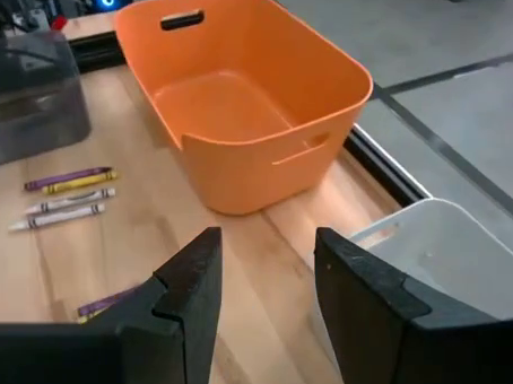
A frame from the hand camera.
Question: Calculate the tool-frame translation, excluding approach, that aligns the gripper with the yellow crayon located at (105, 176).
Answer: It's 15.9 cm to the left and 7.4 cm down.

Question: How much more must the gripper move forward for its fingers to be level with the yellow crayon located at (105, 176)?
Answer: Still 28.4 cm.

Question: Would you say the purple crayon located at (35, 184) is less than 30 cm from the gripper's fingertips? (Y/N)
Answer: N

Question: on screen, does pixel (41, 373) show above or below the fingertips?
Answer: In the picture, pixel (41, 373) is below the fingertips.

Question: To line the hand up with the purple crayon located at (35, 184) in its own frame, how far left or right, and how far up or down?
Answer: To center the purple crayon located at (35, 184) on the tool axis, the gripper moves 23.3 cm to the left and 8.0 cm down.

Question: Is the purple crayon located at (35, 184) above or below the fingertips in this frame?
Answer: In the frame, the purple crayon located at (35, 184) is above the fingertips.

